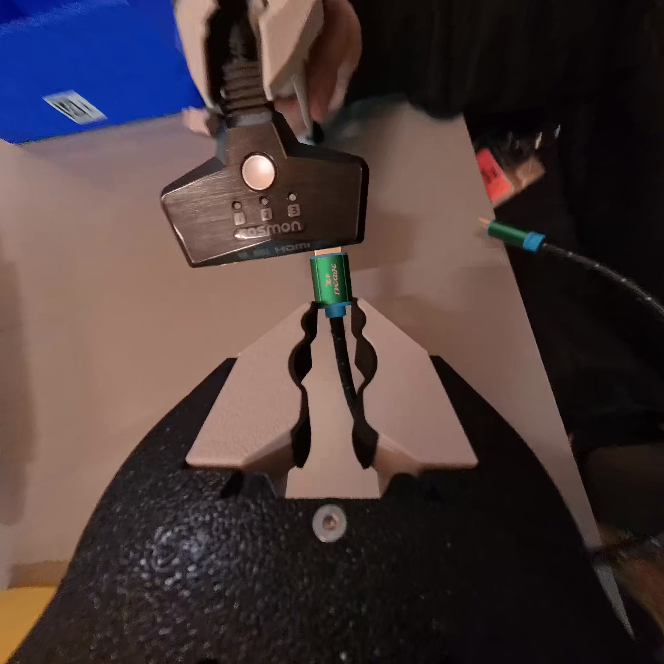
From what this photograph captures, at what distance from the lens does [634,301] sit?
0.749 ft

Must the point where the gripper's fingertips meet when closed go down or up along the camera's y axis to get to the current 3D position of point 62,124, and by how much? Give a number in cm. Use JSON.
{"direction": "up", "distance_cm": 22.0}

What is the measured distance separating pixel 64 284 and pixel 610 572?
566mm

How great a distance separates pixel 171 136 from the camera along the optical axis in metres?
0.312

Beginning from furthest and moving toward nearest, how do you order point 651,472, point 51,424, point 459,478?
point 51,424 > point 651,472 > point 459,478

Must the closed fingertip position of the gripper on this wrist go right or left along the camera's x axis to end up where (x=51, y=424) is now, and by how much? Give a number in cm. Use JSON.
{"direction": "left", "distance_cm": 30.2}

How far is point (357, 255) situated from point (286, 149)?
0.151 metres

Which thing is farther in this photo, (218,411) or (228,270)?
(228,270)

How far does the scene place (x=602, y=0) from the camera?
201 mm

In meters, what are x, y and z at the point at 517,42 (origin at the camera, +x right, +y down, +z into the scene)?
(0.141, -0.221, 0.213)

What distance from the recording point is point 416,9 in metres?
0.209

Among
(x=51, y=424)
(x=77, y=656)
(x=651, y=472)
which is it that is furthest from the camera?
(x=51, y=424)

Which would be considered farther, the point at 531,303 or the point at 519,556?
the point at 531,303

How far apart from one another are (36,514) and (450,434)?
434mm

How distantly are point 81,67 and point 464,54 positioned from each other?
32.6 centimetres

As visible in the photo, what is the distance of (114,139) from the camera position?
1.071ft

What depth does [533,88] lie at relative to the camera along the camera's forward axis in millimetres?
236

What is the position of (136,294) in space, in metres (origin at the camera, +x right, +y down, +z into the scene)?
(-0.211, -0.040, 0.299)

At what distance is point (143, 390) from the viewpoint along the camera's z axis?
285 mm

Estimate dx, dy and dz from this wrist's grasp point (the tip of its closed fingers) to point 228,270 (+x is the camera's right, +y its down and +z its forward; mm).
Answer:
(-106, -48, 131)

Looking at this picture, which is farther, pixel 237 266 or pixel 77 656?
pixel 237 266

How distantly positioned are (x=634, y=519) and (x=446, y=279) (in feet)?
0.822

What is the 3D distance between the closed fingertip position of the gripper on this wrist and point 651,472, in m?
0.305

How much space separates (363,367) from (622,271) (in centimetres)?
26.0

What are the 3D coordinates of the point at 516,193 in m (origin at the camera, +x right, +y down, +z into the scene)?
(0.195, -0.146, 0.293)

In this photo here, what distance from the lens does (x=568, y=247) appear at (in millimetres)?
271

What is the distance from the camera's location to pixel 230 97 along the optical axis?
12.0cm
